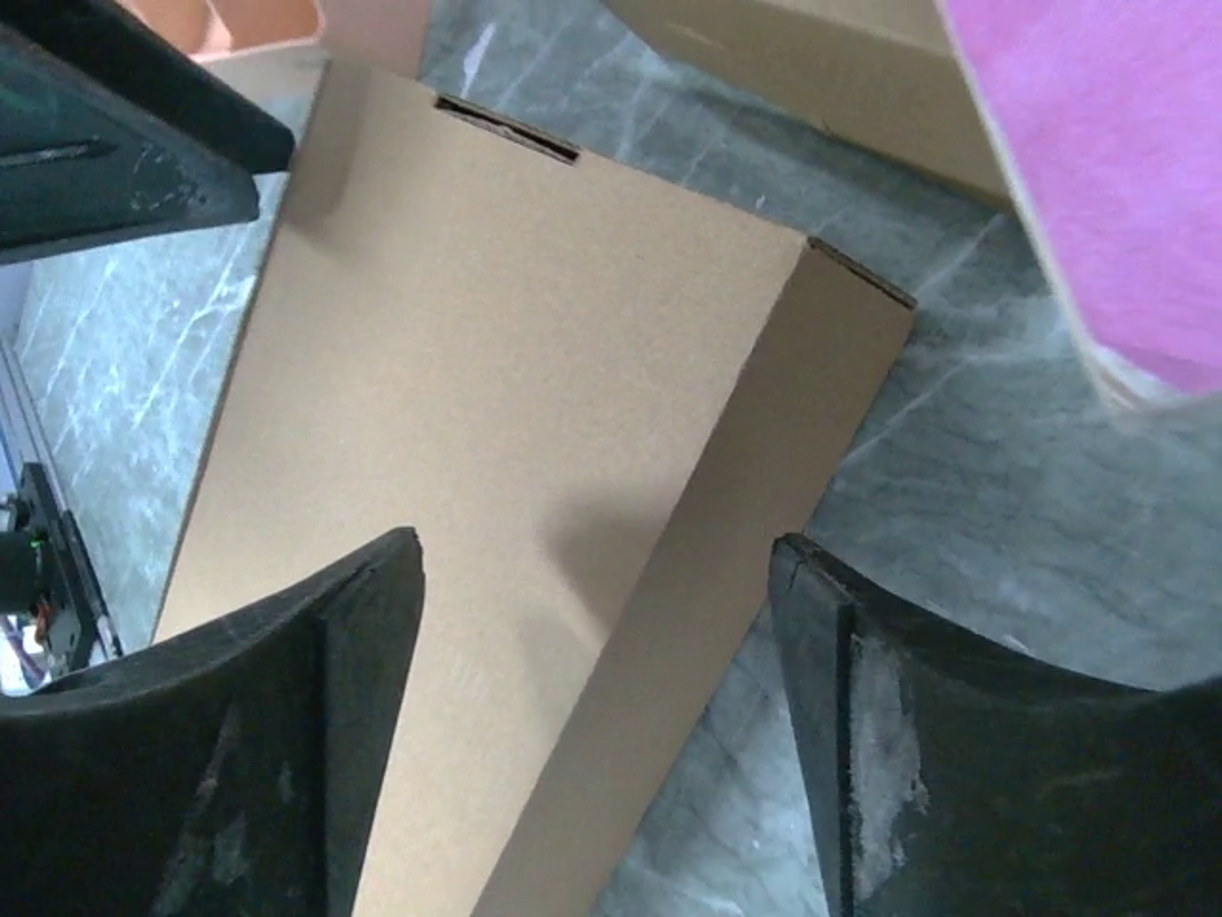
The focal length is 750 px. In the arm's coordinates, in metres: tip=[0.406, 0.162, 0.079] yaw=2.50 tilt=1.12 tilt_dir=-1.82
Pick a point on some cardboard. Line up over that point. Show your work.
Cardboard: pixel (520, 348)
Where the gripper would land: (618, 537)
Offset right in the image ≈ -0.027 m
Offset up in the image ≈ 0.042 m
Image right, in the arm's axes = (cos(yaw), sin(yaw)) = (cos(2.50), sin(2.50)) = (-0.801, 0.598)
Image up, in the arm's axes = (-sin(yaw), cos(yaw)) = (-0.598, -0.801)
Move = offset right × image right + offset up × image up = -0.027 × (-0.801, 0.598) + 0.042 × (-0.598, -0.801) = (-0.003, -0.050) m
Goal = tip + move = (0.406, 0.162) + (-0.003, -0.050) = (0.403, 0.112) m
Distance to move = √((-0.003)² + (-0.050)²) = 0.050 m
Lined up to begin with (within 0.02 m)? 0.050 ≥ 0.02, so no
